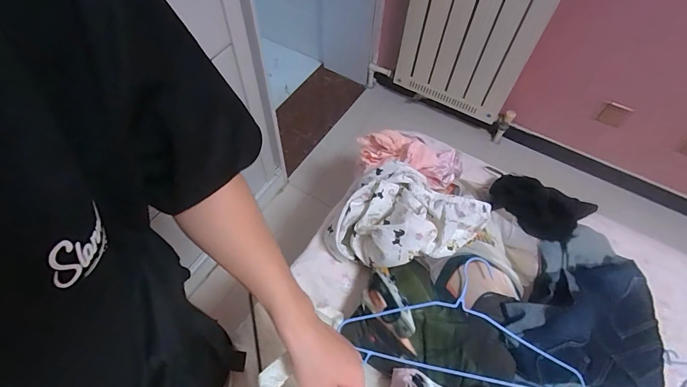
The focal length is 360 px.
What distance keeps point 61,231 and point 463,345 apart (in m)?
0.639

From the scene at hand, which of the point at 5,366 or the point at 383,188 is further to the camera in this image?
the point at 383,188

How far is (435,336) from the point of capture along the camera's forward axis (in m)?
0.678

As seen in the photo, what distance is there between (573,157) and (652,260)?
880 millimetres

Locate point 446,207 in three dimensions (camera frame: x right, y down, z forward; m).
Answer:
(0.212, 0.028, 0.752)

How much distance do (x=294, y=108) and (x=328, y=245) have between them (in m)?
1.144

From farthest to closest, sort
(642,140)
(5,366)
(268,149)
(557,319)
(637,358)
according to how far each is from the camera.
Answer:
(642,140), (268,149), (637,358), (557,319), (5,366)

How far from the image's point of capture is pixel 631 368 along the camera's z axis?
740mm

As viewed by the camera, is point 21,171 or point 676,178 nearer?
point 21,171

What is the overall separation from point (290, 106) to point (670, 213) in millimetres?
1800

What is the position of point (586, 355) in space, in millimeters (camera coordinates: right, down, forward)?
(498, 332, 746)

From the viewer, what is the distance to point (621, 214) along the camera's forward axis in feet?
5.532

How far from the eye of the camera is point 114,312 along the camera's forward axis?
1.029 feet

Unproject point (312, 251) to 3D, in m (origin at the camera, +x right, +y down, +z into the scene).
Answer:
(-0.075, 0.142, 0.896)

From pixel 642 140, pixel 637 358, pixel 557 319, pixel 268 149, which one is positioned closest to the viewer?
pixel 557 319

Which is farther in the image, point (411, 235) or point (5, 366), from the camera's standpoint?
point (411, 235)

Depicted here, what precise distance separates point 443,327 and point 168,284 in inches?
19.62

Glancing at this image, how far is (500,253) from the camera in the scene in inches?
29.27

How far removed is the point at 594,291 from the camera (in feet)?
2.693

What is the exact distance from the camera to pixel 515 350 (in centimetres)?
66.7

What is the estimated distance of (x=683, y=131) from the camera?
142.5cm

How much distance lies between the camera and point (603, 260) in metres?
0.856

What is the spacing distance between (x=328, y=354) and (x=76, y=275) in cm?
25.5
